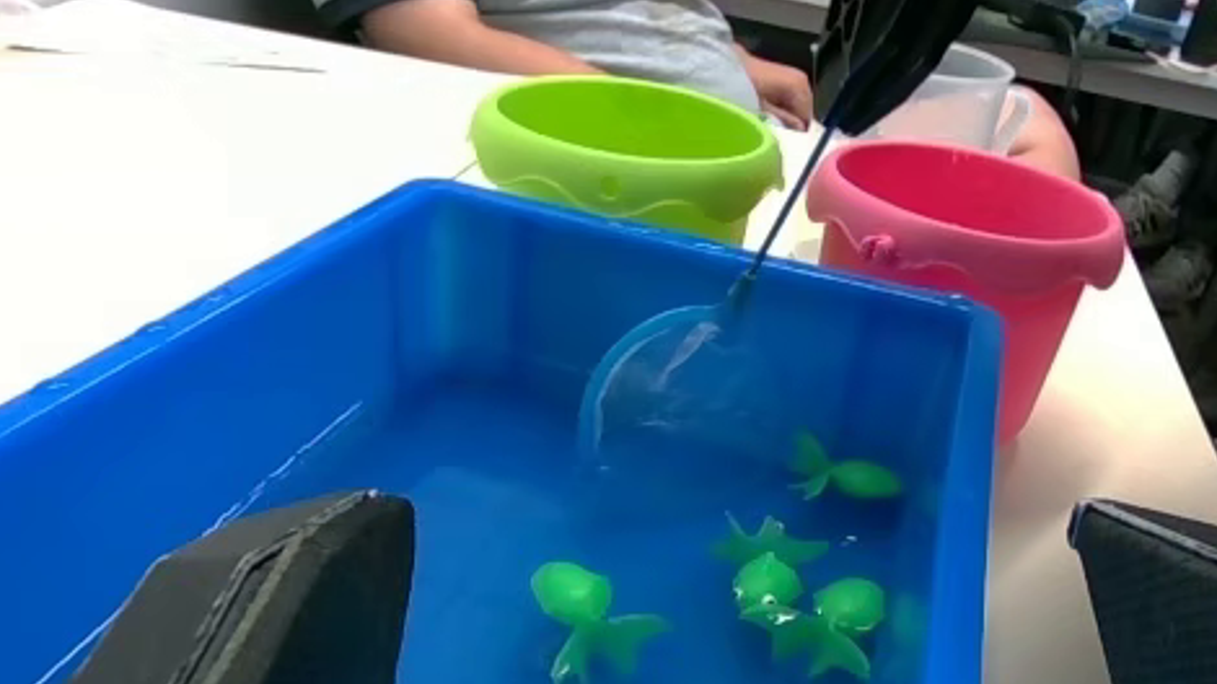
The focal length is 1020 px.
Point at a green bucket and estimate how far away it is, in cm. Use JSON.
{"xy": [677, 182], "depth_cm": 33.9}
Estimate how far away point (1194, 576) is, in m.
0.08
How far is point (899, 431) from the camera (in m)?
0.33
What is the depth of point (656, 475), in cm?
33.3
